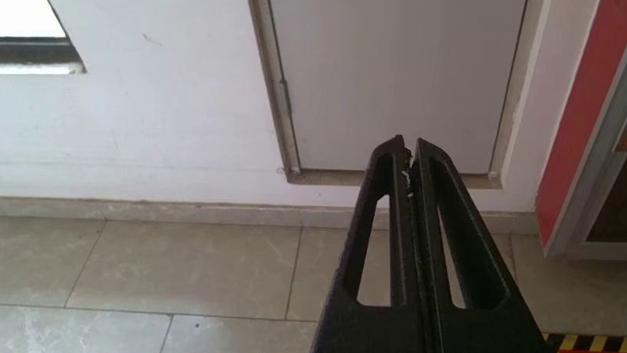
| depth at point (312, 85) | 1.146 m |
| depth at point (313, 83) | 1.146 m |
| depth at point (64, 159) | 1.415 m |
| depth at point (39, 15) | 1.160 m |
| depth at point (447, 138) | 1.217 m |
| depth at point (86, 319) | 1.371 m |
